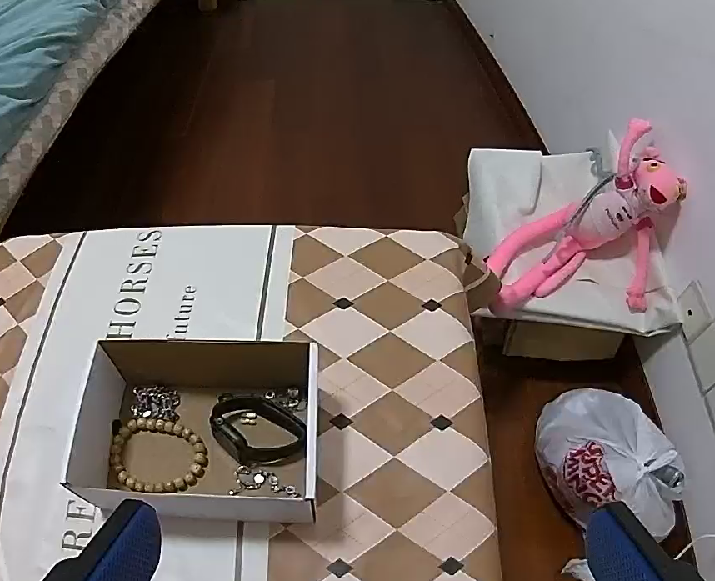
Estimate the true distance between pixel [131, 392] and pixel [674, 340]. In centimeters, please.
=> Best guess: 82.8 centimeters.
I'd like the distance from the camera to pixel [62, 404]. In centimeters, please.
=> Estimated at 39.9 centimeters.
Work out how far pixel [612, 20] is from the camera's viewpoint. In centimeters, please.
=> Roughly 87.7 centimeters from the viewpoint.
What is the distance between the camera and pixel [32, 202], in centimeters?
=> Its depth is about 120.5 centimeters.
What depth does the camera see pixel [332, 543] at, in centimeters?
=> Somewhere near 34.3 centimeters.
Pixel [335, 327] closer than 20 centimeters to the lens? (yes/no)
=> No
